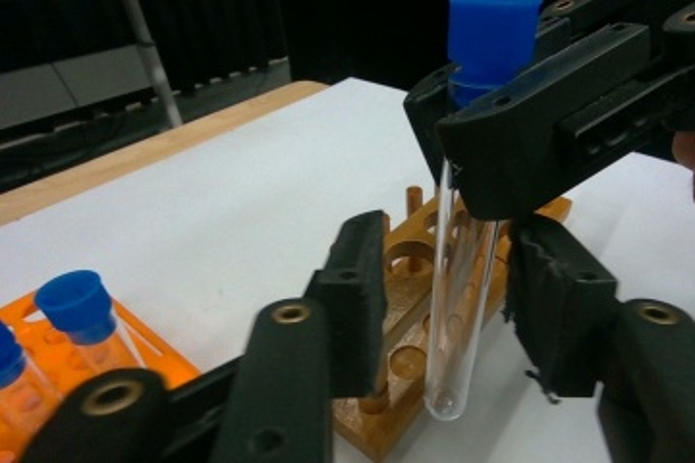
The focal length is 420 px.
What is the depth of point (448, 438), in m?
0.202
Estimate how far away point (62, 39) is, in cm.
159.8
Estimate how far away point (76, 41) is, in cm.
163.6
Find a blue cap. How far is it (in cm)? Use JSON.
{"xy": [72, 298], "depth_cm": 11.9}
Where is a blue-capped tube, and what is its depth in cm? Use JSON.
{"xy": [493, 24], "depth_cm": 7.8}
